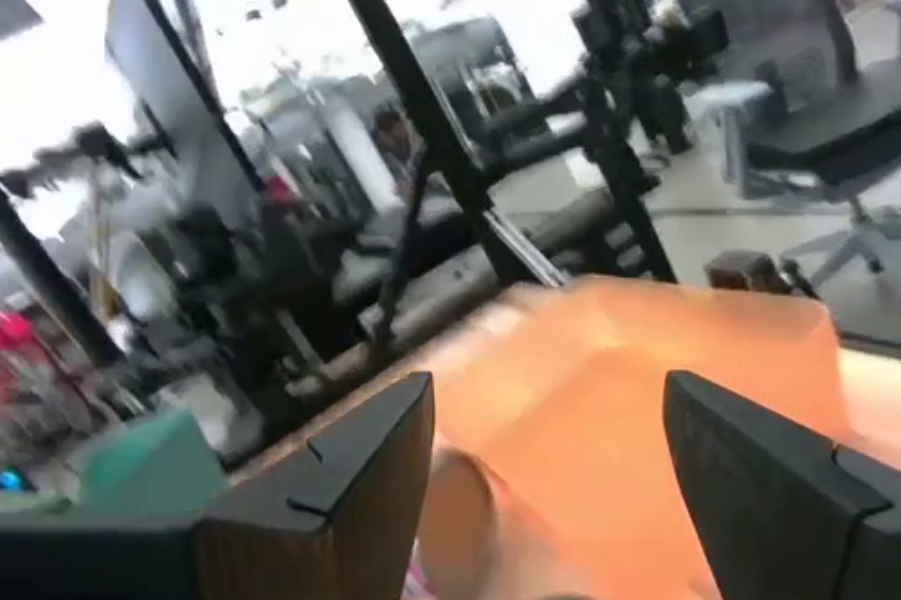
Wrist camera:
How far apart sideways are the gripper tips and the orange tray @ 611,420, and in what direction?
Right: 7.0 cm.

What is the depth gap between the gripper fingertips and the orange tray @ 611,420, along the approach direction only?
About 26.5 cm.

